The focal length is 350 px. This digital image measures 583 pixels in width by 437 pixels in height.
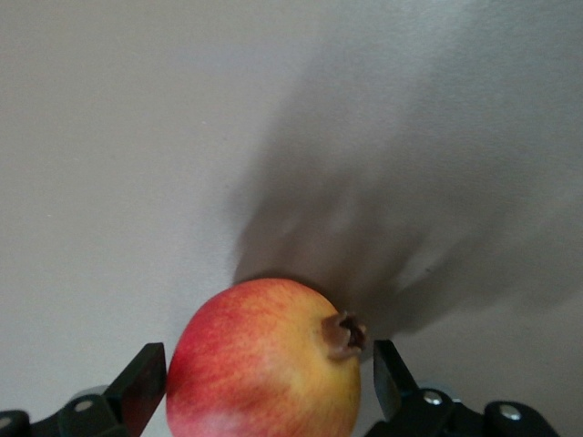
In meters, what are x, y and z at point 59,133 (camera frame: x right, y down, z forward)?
(-0.123, -0.046, 0.184)

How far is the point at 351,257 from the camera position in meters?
0.159

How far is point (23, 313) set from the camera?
0.235 metres

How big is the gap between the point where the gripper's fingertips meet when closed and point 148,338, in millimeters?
88

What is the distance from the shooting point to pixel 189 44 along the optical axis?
0.151 meters

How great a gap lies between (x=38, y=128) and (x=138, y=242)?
0.080 m

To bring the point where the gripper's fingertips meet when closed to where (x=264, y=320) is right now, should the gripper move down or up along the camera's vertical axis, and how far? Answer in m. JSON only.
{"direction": "up", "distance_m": 0.023}

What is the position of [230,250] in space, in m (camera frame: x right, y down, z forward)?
(-0.032, 0.015, 0.176)

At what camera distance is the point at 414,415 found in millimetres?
96

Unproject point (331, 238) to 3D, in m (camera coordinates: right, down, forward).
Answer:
(0.017, 0.009, 0.159)

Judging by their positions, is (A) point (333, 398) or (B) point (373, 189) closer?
(A) point (333, 398)

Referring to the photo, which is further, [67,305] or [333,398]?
[67,305]

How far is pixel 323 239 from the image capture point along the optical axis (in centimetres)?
16.0

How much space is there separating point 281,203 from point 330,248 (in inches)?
1.18

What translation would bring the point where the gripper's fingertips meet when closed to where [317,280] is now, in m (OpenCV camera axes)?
(0.022, -0.031, 0.003)

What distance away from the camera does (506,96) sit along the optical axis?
12.4 centimetres

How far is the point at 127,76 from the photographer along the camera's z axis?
0.537 ft

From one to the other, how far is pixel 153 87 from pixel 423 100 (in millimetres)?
118

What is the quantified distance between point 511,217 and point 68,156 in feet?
0.701

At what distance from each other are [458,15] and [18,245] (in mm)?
262

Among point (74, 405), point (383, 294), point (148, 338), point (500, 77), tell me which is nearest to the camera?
point (74, 405)

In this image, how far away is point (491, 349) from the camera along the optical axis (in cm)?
15.3

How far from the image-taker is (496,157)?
13.1 centimetres

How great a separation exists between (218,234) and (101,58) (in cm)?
9.9

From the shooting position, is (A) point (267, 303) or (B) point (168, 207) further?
(B) point (168, 207)

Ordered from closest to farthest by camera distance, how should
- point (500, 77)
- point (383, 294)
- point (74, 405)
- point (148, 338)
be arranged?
point (74, 405)
point (500, 77)
point (383, 294)
point (148, 338)

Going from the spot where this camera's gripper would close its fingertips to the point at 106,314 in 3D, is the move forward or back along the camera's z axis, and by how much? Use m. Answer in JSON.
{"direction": "forward", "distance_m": 0.049}
